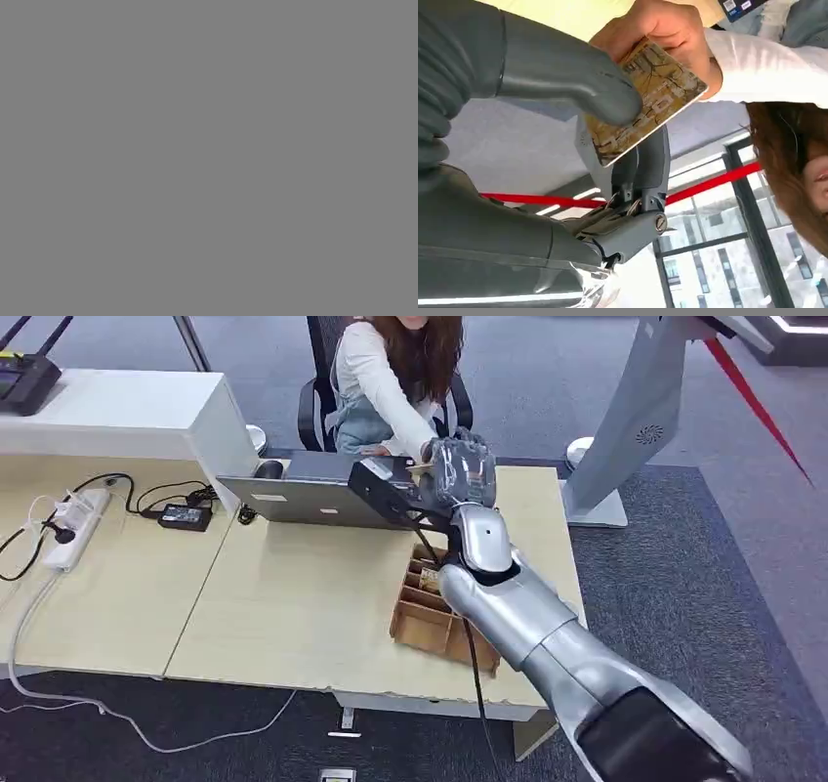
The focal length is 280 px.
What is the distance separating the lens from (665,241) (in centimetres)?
385.4

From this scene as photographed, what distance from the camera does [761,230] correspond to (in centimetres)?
305.6

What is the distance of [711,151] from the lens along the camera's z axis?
11.264 feet

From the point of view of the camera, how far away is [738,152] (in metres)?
3.445

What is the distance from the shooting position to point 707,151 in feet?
11.317
